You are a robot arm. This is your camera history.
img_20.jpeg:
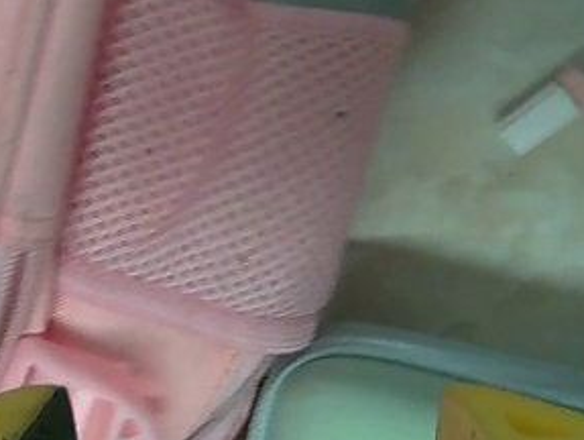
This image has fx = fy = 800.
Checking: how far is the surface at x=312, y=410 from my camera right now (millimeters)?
About 194 mm.
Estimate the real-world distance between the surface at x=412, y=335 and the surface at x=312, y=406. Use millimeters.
Somewhere around 29 mm.
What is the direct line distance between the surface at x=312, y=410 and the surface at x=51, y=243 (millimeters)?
Roughly 72 mm.
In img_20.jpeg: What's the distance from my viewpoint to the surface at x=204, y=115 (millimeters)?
That's 168 mm.
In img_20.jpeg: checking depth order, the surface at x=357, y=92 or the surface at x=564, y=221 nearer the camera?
Looks like the surface at x=357, y=92.
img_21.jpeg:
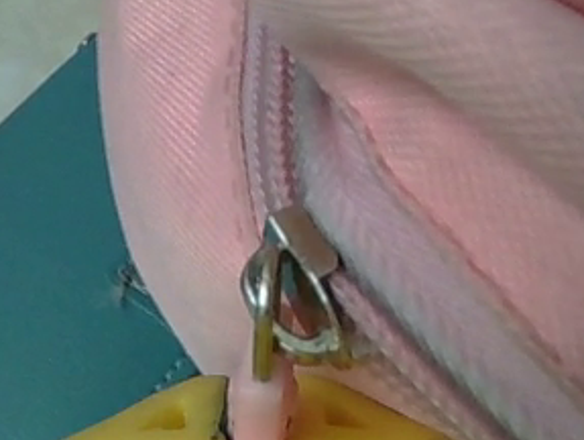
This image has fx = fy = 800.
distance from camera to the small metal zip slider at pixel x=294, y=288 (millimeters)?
The small metal zip slider at pixel x=294, y=288 sits about 88 mm away.
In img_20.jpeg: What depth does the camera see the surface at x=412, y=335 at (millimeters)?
196 mm from the camera.
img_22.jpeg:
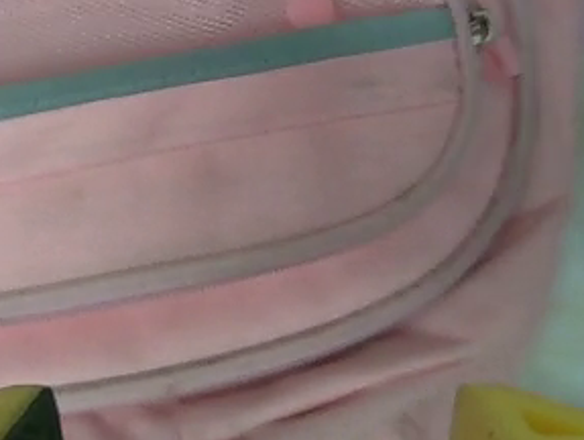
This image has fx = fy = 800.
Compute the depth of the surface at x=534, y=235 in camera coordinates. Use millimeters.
Around 269 mm.
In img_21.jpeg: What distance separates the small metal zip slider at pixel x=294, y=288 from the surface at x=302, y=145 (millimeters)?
16 mm or so.
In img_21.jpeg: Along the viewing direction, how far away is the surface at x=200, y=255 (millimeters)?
About 99 mm from the camera.
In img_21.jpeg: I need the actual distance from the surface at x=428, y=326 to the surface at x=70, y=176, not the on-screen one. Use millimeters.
That's roughly 118 mm.
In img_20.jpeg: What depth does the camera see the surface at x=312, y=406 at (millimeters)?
Depth: 194 mm.
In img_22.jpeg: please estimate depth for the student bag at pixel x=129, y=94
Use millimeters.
About 218 mm from the camera.
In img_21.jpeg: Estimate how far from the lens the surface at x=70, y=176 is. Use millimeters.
The depth is 180 mm.
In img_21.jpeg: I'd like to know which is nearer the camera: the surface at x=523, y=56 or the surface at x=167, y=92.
The surface at x=523, y=56 is nearer.
